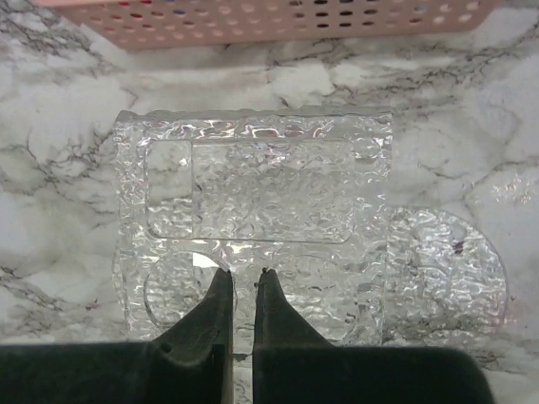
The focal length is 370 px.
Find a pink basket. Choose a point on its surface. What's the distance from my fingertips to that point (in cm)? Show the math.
Where the fingertips would meet: at (252, 279), depth: about 14.9 cm
Pink basket: at (136, 24), depth: about 24.8 cm
Forward = object depth - fingertip depth = 24.8 - 14.9 = 9.9 cm
Right of the fingertips: about -8.2 cm
Down from the fingertips: about -15.9 cm
Total distance = sqrt(forward^2 + right^2 + down^2) = sqrt(9.9^2 + (-8.2)^2 + (-15.9)^2) = 20.4 cm
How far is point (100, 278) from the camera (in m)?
0.312
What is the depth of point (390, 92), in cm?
26.4
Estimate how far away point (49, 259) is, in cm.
32.1
